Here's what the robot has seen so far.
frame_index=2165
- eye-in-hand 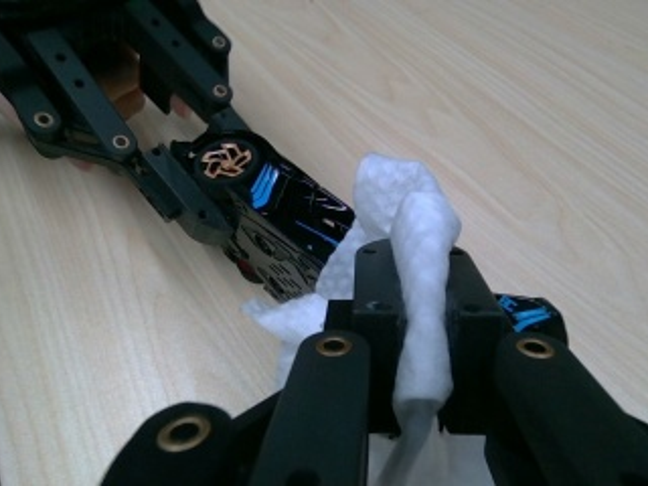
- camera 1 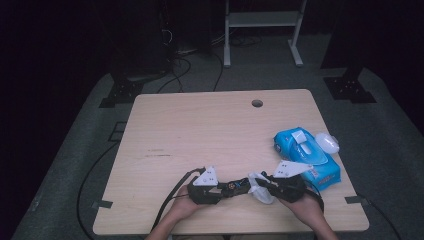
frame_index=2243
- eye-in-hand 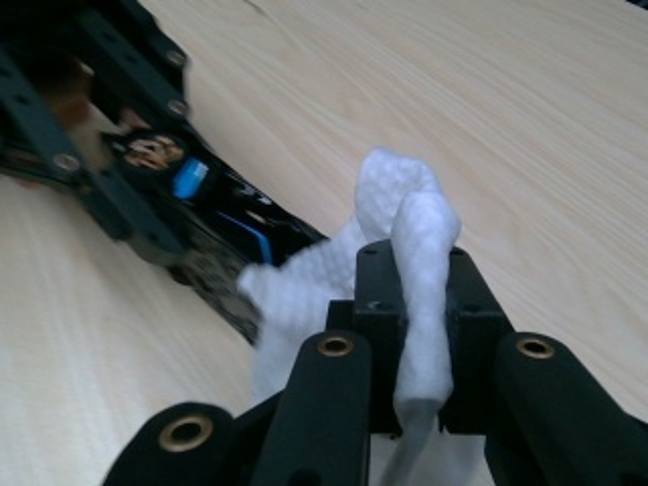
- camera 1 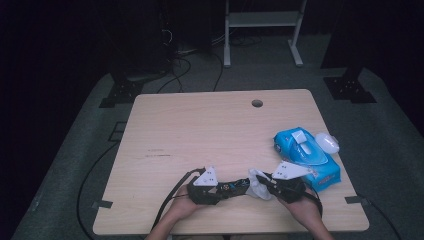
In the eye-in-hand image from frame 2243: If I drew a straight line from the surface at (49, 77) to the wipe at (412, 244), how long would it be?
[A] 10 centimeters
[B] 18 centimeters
B

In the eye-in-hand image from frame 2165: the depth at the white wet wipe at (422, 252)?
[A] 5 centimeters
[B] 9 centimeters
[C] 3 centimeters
B

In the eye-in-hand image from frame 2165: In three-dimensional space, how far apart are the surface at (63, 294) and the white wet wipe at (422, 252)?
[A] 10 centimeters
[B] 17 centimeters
B

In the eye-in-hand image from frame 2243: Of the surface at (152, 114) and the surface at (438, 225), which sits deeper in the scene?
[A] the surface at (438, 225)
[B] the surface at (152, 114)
B

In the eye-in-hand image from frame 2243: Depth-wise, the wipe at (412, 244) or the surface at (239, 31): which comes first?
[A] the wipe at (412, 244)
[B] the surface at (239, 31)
A

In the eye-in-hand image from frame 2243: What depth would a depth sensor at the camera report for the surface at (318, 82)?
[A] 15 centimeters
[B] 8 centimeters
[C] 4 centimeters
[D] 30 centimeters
D

